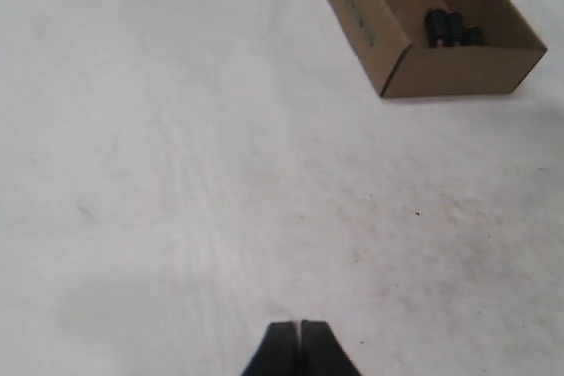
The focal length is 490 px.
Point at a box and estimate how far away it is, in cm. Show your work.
Location: (453, 70)
Edge pixels: (353, 49), (546, 49)
Size in pixels = 546 - 353 = 193 px
Physical size ≈ 16.0 cm
Distance from the camera = focal length · physical size / size in pixels = 490 · 16.0 / 193 = 40.6 cm
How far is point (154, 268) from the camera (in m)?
0.264
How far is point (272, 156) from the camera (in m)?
0.331
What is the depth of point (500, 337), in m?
0.302
